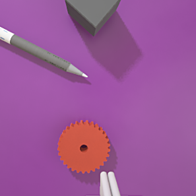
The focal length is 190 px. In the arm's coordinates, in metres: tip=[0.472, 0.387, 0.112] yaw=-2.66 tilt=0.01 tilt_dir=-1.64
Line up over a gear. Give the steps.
Gear: at (84, 154)
Where the gripper would land: (102, 163)
Gap right in the picture: about -0.018 m
Gap up in the picture: about 0.013 m
Picture right, in the arm's axes = (cos(yaw), sin(yaw)) = (cos(-2.66), sin(-2.66)) = (-0.886, -0.463)
Picture up, in the arm's axes = (-sin(yaw), cos(yaw)) = (0.463, -0.886)
Move = gap right * picture right + gap up * picture up = -0.018 * (-0.886, -0.463) + 0.013 * (0.463, -0.886) = (0.022, -0.003) m
New position = tip + move = (0.472, 0.387) + (0.022, -0.003) = (0.494, 0.384) m
Distance to move = sqrt(0.022^2 + (-0.003)^2) = 0.022 m
Already lined up (within 0.02 m)? 0.022 >= 0.02, so no
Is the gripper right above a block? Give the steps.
Block: at (93, 2)
Where the gripper would land: (102, 163)
Gap right in the picture: about -0.013 m
Gap up in the picture: about 0.132 m
Picture right, in the arm's axes = (cos(yaw), sin(yaw)) = (cos(-2.66), sin(-2.66)) = (-0.886, -0.463)
Picture up, in the arm's axes = (-sin(yaw), cos(yaw)) = (0.463, -0.886)
Move = gap right * picture right + gap up * picture up = -0.013 * (-0.886, -0.463) + 0.132 * (0.463, -0.886) = (0.073, -0.111) m
New position = tip + move = (0.472, 0.387) + (0.073, -0.111) = (0.545, 0.276) m
Distance to move = sqrt(0.073^2 + (-0.111)^2) = 0.133 m
Lined up (within 0.02 m)? 0.133 >= 0.02, so no
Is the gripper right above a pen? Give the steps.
Pen: at (2, 34)
Where the gripper would land: (102, 163)
Gap right in the picture: about -0.086 m
Gap up in the picture: about 0.114 m
Picture right, in the arm's axes = (cos(yaw), sin(yaw)) = (cos(-2.66), sin(-2.66)) = (-0.886, -0.463)
Picture up, in the arm's axes = (-sin(yaw), cos(yaw)) = (0.463, -0.886)
Move = gap right * picture right + gap up * picture up = -0.086 * (-0.886, -0.463) + 0.114 * (0.463, -0.886) = (0.129, -0.061) m
New position = tip + move = (0.472, 0.387) + (0.129, -0.061) = (0.601, 0.326) m
Distance to move = sqrt(0.129^2 + (-0.061)^2) = 0.143 m
Lined up (within 0.02 m)? 0.143 >= 0.02, so no
